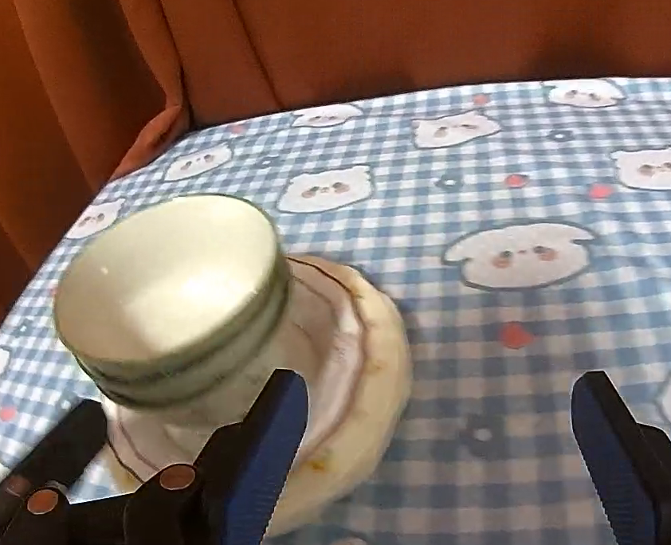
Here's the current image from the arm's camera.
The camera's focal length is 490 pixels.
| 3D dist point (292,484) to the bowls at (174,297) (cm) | 12 |
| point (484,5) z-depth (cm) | 51 |
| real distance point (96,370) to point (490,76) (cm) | 57 |
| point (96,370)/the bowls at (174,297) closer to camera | point (96,370) |
